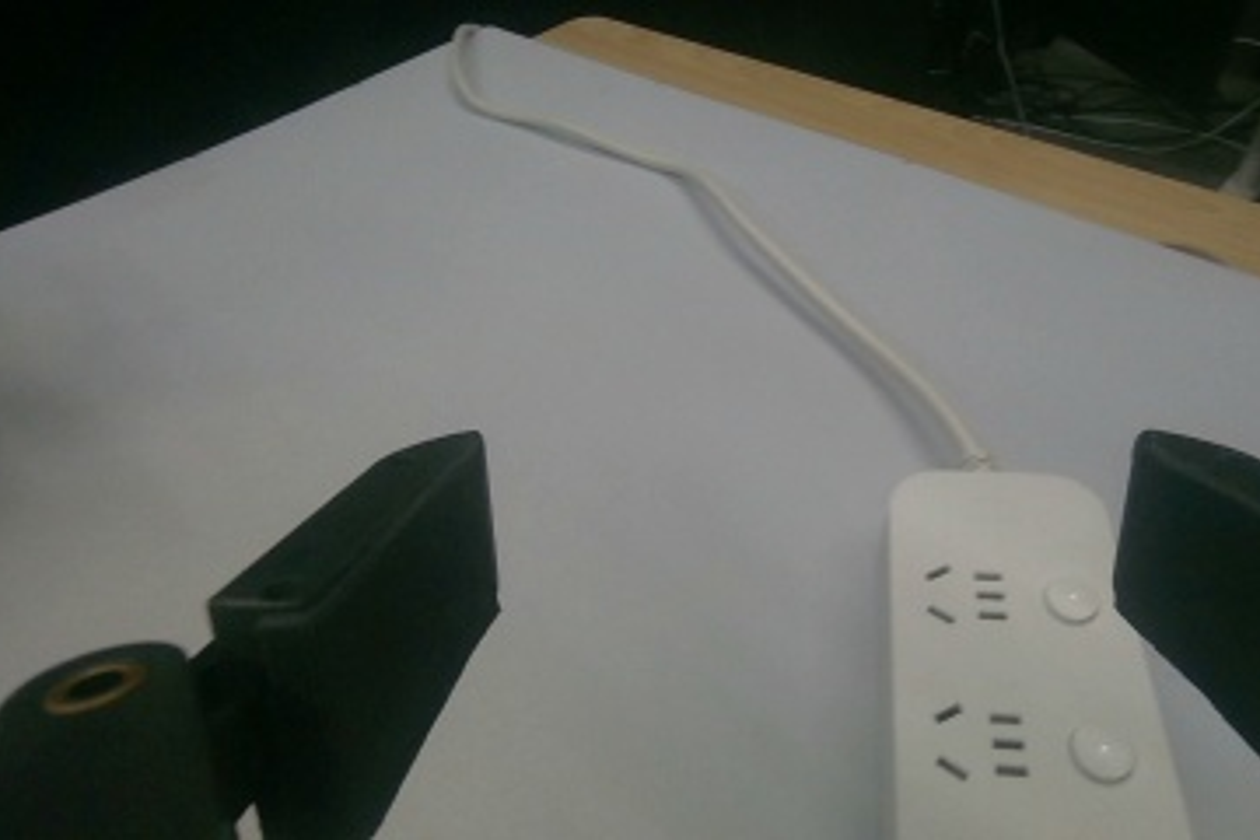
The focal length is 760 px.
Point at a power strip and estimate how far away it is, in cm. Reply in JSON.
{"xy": [1030, 740], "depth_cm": 18.9}
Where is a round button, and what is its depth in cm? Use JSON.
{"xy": [1104, 754], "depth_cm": 18.5}
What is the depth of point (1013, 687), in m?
0.20
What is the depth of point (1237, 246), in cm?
37.3
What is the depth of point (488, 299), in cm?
37.6
